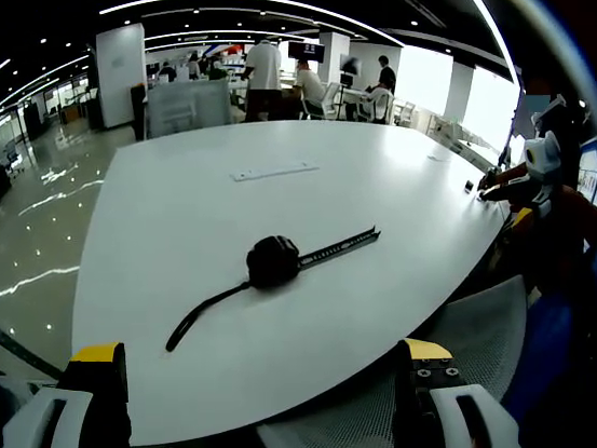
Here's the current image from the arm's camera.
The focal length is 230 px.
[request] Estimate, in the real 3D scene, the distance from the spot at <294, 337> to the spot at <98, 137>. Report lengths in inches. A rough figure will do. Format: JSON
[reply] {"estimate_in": 236}
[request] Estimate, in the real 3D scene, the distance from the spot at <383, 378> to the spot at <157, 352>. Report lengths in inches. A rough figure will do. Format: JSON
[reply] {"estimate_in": 14}
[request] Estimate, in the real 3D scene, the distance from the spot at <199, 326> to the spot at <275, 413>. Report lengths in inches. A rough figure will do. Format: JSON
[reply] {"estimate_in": 7}
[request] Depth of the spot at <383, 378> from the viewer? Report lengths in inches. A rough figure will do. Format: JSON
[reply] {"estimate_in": 11}
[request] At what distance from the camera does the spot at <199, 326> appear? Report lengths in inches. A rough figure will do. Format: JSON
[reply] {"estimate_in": 12}
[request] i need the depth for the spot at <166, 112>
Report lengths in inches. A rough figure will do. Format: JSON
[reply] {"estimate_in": 38}
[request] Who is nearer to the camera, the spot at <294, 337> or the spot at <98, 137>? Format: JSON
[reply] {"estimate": "spot at <294, 337>"}
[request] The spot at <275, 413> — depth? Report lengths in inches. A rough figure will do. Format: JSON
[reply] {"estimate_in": 9}
